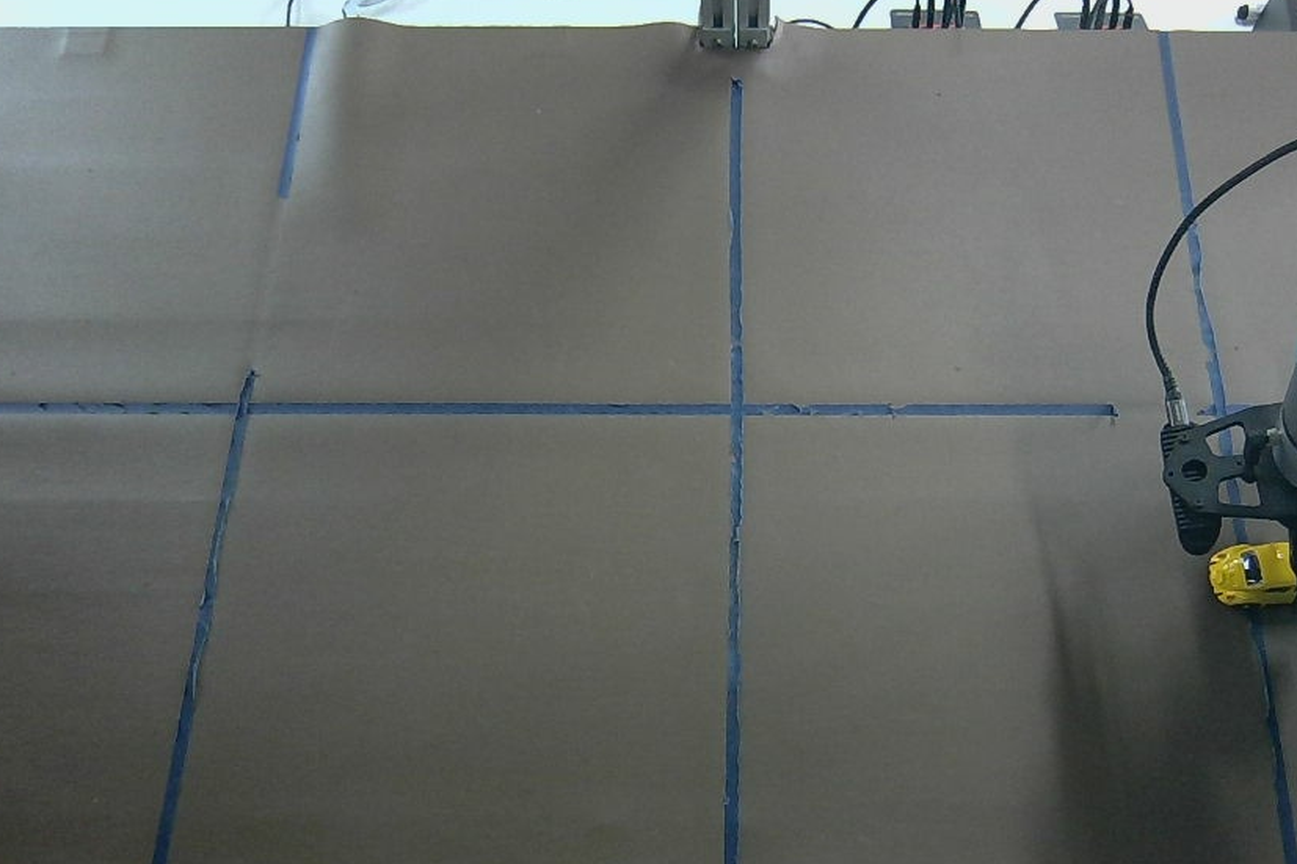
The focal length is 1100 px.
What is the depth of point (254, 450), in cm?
88.1
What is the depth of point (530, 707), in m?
0.812
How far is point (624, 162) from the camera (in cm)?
98.5
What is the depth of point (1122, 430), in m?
0.894
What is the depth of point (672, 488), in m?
0.875
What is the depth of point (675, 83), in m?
1.020
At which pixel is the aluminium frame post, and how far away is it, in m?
(734, 11), 0.993 m
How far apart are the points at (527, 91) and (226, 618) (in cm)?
54.5
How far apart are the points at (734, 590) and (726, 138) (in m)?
0.428
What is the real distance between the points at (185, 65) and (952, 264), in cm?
73.4
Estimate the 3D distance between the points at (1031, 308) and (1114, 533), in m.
0.212
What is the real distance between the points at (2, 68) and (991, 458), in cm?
97.4
